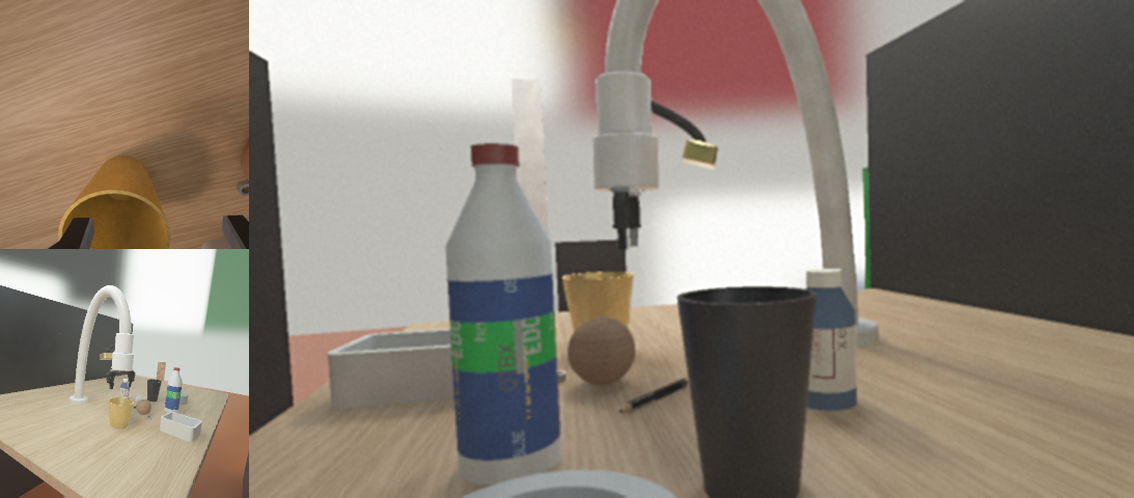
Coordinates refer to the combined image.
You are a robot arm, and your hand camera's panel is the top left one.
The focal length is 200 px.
In terms of distance from the camera, by what margin does the cup at (121, 210) exceed the spot at pixel (195, 11)?
1. 0.5 in 2. 0.2 in 3. 1.8 in 4. 0.9 in
Answer: 3
Along the viewing direction, how far away is the spot at pixel (59, 230)?
1. 6.6 in 2. 12.8 in
Answer: 1
How far does the camera sit from the nut at (245, 190)?
1. 1.4 in 2. 5.0 in 3. 9.6 in 4. 2.6 in
Answer: 3
What distance is the spot at pixel (122, 175) from the camera at?
1. 11.0 in 2. 7.2 in
Answer: 2
When you look at this picture and think about how far things are from the camera, which would you say is nearer, the spot at pixel (144, 230) or the spot at pixel (104, 200)?
1. the spot at pixel (144, 230) 2. the spot at pixel (104, 200)
Answer: 1
Depth to the spot at pixel (133, 91), please.
1. 4.3 in 2. 6.2 in 3. 8.8 in
Answer: 3
